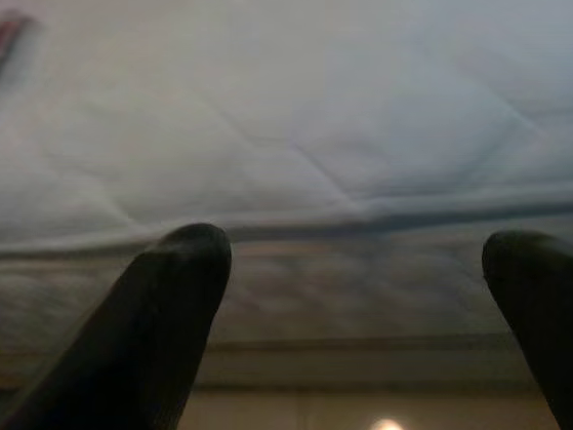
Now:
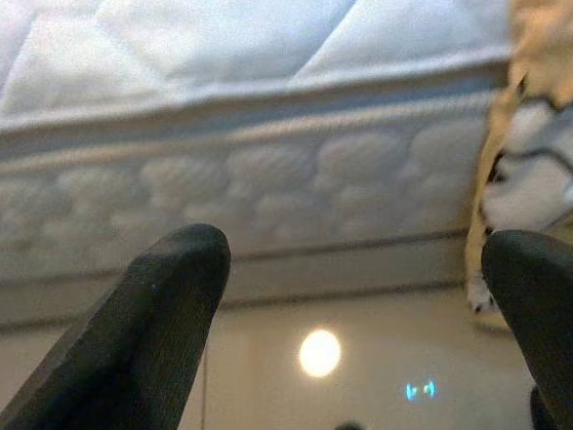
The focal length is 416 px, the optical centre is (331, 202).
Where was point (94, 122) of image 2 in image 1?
[281, 223]
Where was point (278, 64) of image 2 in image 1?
[443, 181]
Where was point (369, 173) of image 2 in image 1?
hidden
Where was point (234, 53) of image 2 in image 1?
[406, 172]
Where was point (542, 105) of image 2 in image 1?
out of view
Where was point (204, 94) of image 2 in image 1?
[376, 204]
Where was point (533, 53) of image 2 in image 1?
out of view
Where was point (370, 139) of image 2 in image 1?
hidden
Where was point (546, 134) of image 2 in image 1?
out of view
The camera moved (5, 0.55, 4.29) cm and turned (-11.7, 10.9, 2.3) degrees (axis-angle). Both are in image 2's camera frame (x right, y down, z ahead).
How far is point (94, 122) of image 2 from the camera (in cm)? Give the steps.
Match in image 1: (281, 223)
Lens distortion: small
With the camera's turn undone = (281, 223) rotated by (11.7, -10.9, -2.3) degrees = (196, 140)
Disparity in x = 196 - 94 = 102 px
Pixels from centre = 196 - 331 = -135 px
Depth = (focal length · move right - pixels from centre · move ahead) / disparity = (416 · 5 - (-135) · 4.29) / 102 = (2080 - (-579.15)) / 102 = 2659.15 / 102 = 26.1 cm
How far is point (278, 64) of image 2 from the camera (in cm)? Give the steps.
Match in image 1: (443, 181)
Lens distortion: small
With the camera's turn undone = (443, 181) rotated by (11.7, -10.9, -2.3) degrees = (361, 93)
Disparity in x = 361 - 278 = 83 px
Pixels from centre = 361 - 331 = 30 px
Depth = (focal length · move right - pixels from centre · move ahead) / disparity = (416 · 5 - 30 · 4.29) / 83 = (2080 - 128.7) / 83 = 1951.3 / 83 = 23.5 cm
